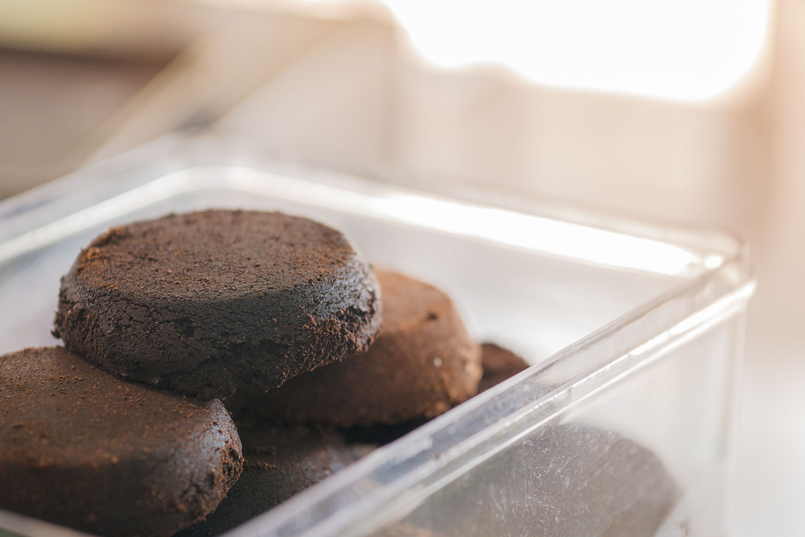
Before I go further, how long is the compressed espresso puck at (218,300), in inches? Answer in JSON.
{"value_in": 2.3}

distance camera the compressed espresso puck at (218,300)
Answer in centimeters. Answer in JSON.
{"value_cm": 22.6}

